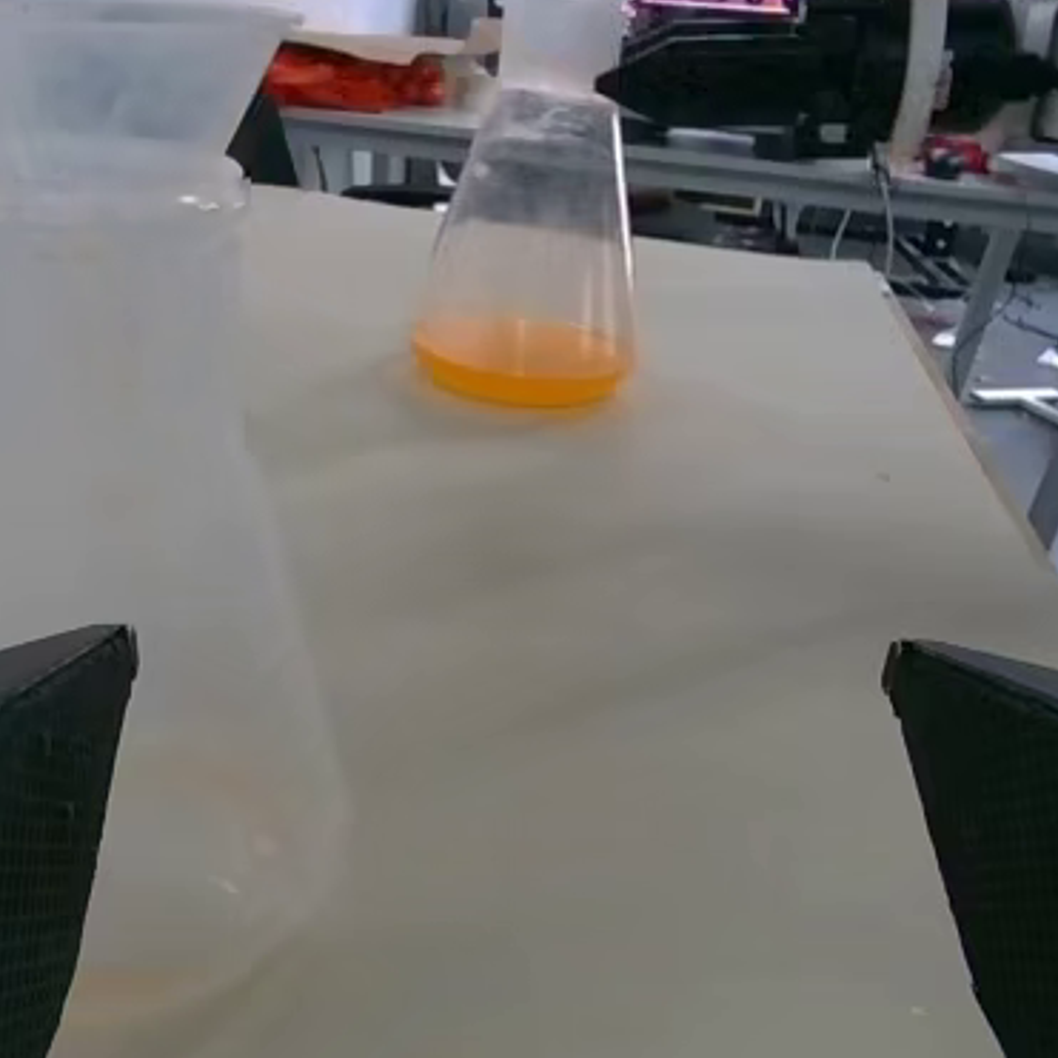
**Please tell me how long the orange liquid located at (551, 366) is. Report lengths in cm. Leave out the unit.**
8.9

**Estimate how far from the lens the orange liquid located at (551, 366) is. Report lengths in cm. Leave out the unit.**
45.4

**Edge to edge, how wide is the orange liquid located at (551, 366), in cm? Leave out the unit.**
3.4

